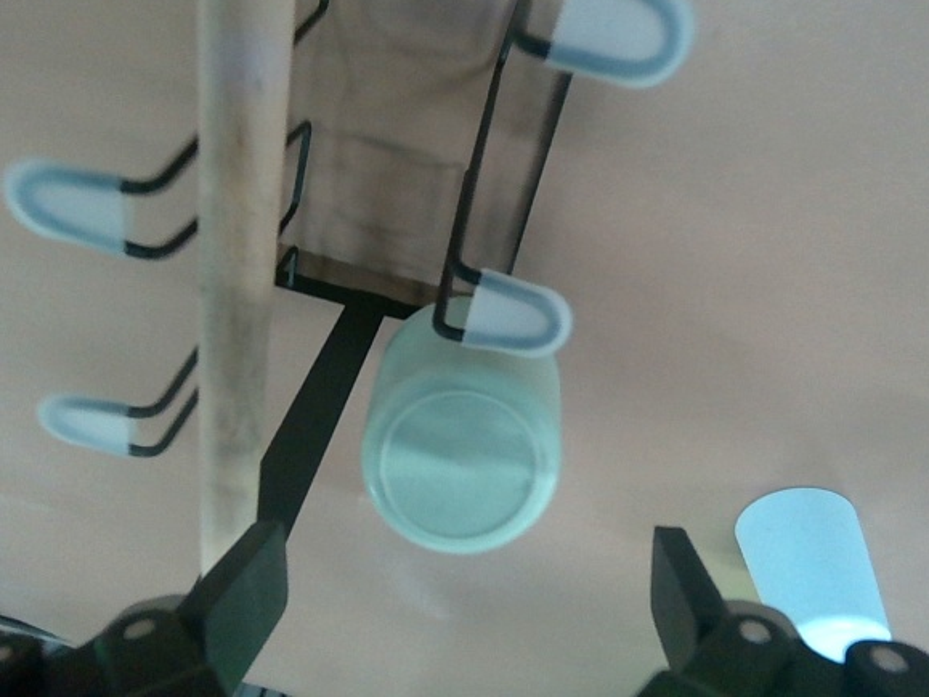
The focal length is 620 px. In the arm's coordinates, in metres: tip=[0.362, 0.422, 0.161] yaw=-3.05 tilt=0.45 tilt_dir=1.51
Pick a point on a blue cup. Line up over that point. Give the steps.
Blue cup: at (461, 436)
Where the gripper would land: (493, 413)
Error right in the image ≈ -0.011 m
Error up in the image ≈ -0.008 m
Image right, in the arm's axes = (cos(yaw), sin(yaw)) = (cos(-3.05), sin(-3.05)) = (-0.996, -0.091)
Image up, in the arm's axes = (-sin(yaw), cos(yaw)) = (0.091, -0.996)
Move = error right × image right + error up × image up = -0.011 × (-0.996, -0.091) + (-0.008) × (0.091, -0.996) = (0.010, 0.009) m
Goal = tip + move = (0.362, 0.422) + (0.010, 0.009) = (0.372, 0.431) m
Distance to move = √(0.010² + 0.009²) = 0.013 m
Lined up already (within 0.02 m)? 0.013 < 0.02, so yes
